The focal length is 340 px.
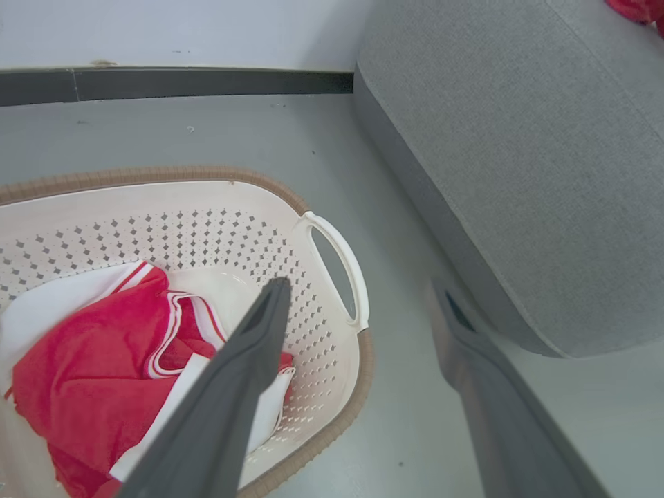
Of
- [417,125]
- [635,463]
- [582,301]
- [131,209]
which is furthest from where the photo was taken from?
[635,463]

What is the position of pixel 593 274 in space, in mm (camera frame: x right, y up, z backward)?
(276, -27, -332)

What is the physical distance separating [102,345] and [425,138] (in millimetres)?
419

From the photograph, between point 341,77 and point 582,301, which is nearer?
point 582,301

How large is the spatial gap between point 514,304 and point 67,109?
614 mm

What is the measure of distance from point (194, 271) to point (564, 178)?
0.404m

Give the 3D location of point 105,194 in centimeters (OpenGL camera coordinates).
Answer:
(-16.2, 4.0, -25.5)

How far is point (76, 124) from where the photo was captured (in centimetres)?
42.9

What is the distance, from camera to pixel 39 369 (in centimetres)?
28.2

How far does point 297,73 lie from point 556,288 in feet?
1.654

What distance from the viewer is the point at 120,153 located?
0.434 m

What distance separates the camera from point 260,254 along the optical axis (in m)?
0.371

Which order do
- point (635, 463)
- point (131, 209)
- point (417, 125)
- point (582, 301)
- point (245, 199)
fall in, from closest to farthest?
point (131, 209), point (245, 199), point (582, 301), point (417, 125), point (635, 463)

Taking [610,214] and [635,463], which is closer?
[610,214]

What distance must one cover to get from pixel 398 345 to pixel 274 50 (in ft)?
1.527

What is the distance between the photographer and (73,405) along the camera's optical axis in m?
0.269

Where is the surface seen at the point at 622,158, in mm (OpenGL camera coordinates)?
(273, 86, -288)

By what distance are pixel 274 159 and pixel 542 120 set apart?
14.23 inches

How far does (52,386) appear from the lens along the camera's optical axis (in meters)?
0.278

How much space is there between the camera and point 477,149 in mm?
390

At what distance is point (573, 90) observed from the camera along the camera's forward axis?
30.3 centimetres

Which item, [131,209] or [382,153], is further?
[382,153]

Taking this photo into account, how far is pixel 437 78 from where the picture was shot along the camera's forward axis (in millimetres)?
404
